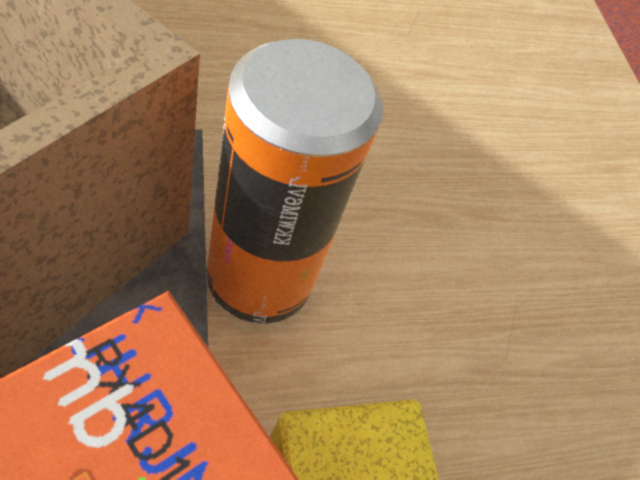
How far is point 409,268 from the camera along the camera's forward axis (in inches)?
13.73

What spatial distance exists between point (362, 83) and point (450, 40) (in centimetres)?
27.0

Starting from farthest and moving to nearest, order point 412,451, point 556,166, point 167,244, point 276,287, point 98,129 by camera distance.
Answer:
point 556,166 → point 167,244 → point 276,287 → point 412,451 → point 98,129

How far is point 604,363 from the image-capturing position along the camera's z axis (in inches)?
13.45

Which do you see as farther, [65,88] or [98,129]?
[65,88]

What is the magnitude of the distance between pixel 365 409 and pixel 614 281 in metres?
0.196

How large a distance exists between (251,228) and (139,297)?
9.2 centimetres

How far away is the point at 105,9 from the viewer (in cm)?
23.5

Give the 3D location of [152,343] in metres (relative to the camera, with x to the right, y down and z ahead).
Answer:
(-0.029, 0.018, 0.111)

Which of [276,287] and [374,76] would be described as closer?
[276,287]

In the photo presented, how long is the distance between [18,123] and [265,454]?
0.477 feet

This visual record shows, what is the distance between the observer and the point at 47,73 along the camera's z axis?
29.1 centimetres

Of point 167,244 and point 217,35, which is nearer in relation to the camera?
point 167,244

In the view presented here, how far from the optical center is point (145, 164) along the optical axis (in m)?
0.252

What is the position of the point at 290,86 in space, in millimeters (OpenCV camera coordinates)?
(-10, -51, 213)

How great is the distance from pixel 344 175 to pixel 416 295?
13.7cm

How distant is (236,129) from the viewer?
0.212 meters

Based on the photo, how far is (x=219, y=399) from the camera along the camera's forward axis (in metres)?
0.108

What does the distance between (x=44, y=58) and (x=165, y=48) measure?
85mm

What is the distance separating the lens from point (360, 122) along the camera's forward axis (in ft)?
0.691

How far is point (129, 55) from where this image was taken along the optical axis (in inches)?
9.35

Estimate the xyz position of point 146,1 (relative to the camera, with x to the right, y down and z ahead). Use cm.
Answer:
(-11.3, -15.5, 42.0)

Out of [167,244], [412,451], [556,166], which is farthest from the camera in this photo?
[556,166]
